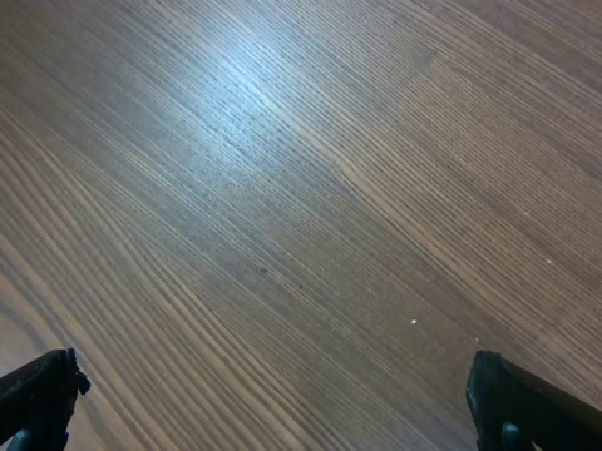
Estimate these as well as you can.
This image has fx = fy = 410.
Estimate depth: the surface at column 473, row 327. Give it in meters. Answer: Maybe 0.257 m.
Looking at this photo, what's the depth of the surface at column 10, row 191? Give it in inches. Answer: Estimated at 11.4 in.
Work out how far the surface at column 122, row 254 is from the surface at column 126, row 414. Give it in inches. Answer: ~4.4 in
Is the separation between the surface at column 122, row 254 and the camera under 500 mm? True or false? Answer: True.
